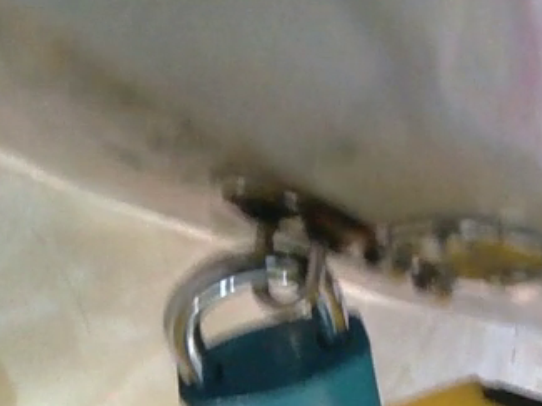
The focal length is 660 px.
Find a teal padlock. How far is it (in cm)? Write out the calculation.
Pixel: (282, 400)
Edge pixels: (181, 384), (368, 343)
Size in pixels = sqrt((368 - 181)^2 + (384 - 343)^2) = 191 px
Actual size: about 2.6 cm
Depth = focal length * actual size / size in pixels = 660 * 2.6 / 191 = 9.0 cm
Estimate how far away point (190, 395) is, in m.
0.086
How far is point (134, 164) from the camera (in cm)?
12.0
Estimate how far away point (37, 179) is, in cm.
10.4
